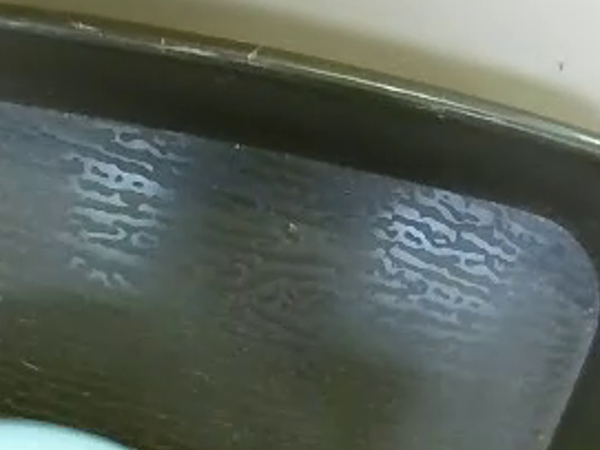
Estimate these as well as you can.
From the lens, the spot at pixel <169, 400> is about 152 mm away.
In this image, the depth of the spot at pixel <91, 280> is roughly 144 mm.
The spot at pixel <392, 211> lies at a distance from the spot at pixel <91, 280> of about 56 mm.
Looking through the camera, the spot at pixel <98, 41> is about 108 mm away.
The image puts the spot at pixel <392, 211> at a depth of 144 mm.
